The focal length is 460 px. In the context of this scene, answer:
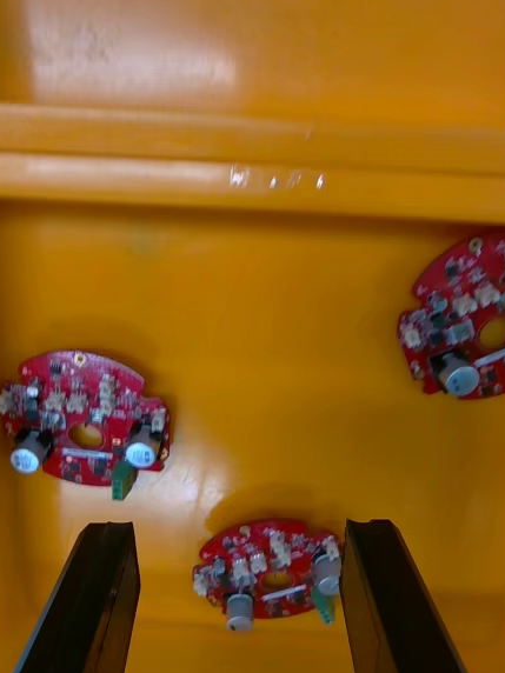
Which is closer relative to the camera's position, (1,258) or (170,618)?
(1,258)

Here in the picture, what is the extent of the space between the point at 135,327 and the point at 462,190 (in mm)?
162

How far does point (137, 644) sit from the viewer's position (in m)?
0.30

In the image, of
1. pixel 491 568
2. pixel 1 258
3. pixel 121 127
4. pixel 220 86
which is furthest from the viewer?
pixel 491 568

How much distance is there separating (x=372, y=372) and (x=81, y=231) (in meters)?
0.16

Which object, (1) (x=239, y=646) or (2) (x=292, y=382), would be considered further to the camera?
(1) (x=239, y=646)

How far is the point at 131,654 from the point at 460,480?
229 millimetres

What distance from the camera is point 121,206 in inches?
8.62

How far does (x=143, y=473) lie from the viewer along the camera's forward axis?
0.879 feet

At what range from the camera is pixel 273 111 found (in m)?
0.20

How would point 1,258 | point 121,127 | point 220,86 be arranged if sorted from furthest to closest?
point 1,258
point 220,86
point 121,127

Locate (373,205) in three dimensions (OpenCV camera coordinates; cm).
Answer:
(4.1, -4.5, 15.6)

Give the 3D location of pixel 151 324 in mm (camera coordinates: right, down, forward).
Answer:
(-52, -7, 238)

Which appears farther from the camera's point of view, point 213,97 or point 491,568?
point 491,568

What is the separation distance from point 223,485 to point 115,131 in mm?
198

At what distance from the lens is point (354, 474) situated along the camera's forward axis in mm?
266

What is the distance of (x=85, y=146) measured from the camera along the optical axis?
0.15m

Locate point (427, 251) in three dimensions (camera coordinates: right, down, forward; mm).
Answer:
(85, -41, 223)

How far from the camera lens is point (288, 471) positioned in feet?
0.87

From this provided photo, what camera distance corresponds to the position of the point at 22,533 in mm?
283

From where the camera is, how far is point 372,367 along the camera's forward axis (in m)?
0.24

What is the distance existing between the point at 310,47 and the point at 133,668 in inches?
14.07

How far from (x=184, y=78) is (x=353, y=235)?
0.10 m
